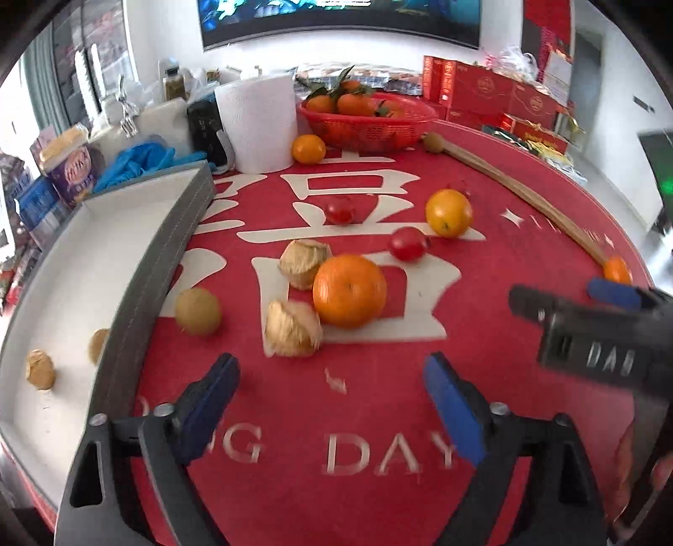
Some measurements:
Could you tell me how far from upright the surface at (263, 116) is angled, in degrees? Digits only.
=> 2
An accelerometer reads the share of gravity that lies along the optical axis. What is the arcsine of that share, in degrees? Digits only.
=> 50
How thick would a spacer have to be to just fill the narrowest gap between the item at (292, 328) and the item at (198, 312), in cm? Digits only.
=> 2.9
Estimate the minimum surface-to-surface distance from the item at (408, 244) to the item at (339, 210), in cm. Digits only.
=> 3.4
